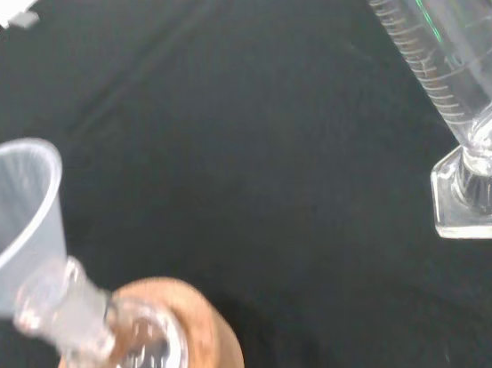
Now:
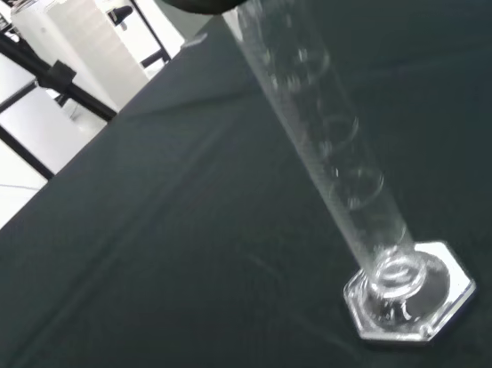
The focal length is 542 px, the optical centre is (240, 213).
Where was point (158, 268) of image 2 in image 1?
[240, 46]
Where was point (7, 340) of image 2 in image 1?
[77, 97]
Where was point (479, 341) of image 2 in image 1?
out of view
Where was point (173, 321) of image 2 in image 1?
[259, 94]
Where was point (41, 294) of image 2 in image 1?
[108, 59]
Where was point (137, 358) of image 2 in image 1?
[223, 123]
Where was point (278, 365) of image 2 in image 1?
[373, 138]
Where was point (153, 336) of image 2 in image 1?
[239, 105]
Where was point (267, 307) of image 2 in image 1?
[362, 89]
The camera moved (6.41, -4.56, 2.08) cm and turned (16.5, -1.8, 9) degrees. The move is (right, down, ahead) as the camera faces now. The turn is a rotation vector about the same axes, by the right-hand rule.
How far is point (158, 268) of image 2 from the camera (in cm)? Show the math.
Same point in image 1: (240, 46)
Lens distortion: small
Without the rotation = (240, 46) rotated by (-16.5, 1.8, -9) degrees = (244, 207)
Disparity in x = 244 - 158 = 86 px
Pixels from centre = 244 - 240 = 4 px
Depth = (focal length · move right - pixels from centre · move ahead) / disparity = (542 · 6.41 - 4 · 2.08) / 86 = (3474.22 - 8.32) / 86 = 3465.9 / 86 = 40.3 cm
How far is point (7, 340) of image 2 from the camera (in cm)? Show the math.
Same point in image 1: (77, 97)
Lens distortion: small
Without the rotation = (77, 97) rotated by (-16.5, 1.8, -9) degrees = (94, 280)
Disparity in x = 94 - 7 = 87 px
Pixels from centre = 94 - 240 = -146 px
Depth = (focal length · move right - pixels from centre · move ahead) / disparity = (542 · 6.41 - (-146) · 2.08) / 87 = (3474.22 - (-303.68)) / 87 = 3777.9 / 87 = 43.4 cm
